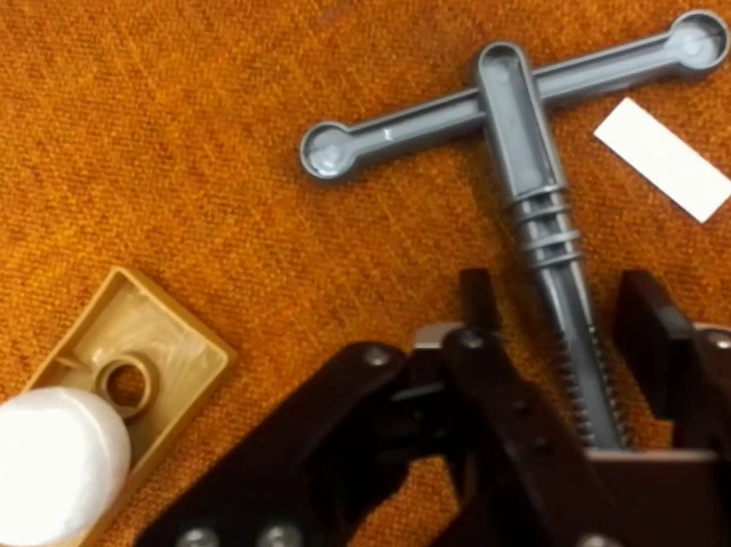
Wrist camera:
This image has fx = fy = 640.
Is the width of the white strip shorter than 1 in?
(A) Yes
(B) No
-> A
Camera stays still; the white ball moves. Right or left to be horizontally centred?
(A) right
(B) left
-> A
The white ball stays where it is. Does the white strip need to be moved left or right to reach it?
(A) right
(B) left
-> B
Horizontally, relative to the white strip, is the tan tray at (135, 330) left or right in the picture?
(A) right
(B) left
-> B
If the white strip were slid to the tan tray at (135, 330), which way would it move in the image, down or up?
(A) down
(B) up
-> A
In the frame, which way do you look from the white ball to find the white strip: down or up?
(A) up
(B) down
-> A
